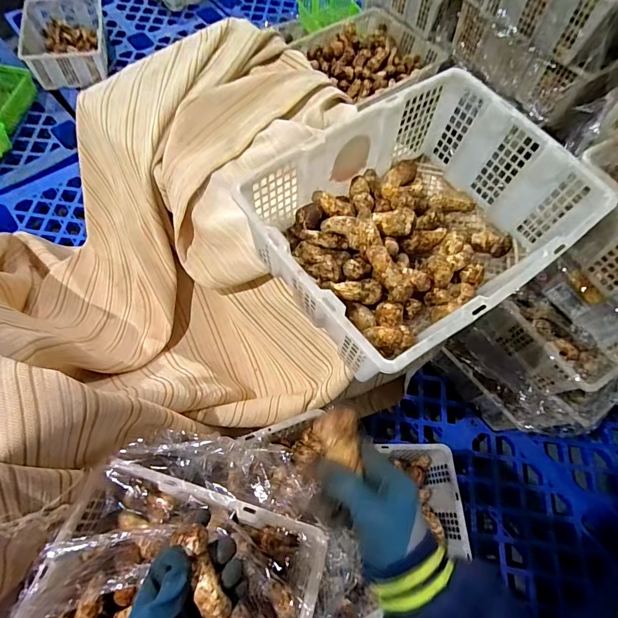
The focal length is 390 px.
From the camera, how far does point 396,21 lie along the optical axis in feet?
4.233

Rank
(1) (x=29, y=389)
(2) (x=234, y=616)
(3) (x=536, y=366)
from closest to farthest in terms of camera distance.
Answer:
(1) (x=29, y=389)
(2) (x=234, y=616)
(3) (x=536, y=366)

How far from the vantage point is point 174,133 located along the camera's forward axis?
2.577 feet

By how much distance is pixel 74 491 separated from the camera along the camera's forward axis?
509 millimetres

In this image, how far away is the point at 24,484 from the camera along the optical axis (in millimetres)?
438

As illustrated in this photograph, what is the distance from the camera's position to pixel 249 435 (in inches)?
28.65

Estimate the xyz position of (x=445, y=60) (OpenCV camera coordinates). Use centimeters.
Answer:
(41.4, -75.7, 125.8)

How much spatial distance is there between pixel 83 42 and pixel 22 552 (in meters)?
2.240

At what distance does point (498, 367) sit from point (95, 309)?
1105mm

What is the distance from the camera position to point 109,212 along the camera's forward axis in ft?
3.259

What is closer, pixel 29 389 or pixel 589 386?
pixel 29 389

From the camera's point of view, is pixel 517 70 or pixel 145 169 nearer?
pixel 145 169

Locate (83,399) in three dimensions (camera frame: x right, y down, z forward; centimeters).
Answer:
(-28.3, 11.4, 46.8)

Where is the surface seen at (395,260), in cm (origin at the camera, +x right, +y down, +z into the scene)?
(14.6, -8.0, 67.2)

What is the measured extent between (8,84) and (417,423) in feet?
7.368

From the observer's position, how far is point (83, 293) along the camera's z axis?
1.026 metres

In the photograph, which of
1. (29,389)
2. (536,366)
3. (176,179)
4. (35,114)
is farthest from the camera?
(35,114)

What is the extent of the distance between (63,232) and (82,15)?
1158 mm

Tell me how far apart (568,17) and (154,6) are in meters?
1.940

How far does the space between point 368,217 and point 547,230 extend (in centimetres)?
32.1

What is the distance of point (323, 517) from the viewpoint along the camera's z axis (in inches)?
13.71

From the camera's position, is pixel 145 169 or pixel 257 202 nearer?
pixel 257 202

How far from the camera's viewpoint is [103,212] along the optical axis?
1.007 metres
